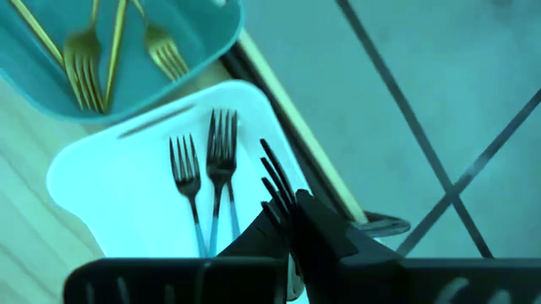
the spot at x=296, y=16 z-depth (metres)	1.279
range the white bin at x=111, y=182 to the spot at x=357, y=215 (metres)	0.237
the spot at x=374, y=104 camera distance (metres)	1.416
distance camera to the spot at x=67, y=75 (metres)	0.212
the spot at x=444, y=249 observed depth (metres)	1.512
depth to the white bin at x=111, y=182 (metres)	0.225
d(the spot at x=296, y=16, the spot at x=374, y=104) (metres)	0.589
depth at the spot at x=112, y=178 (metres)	0.225
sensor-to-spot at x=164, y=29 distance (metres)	0.241
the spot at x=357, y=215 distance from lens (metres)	0.289
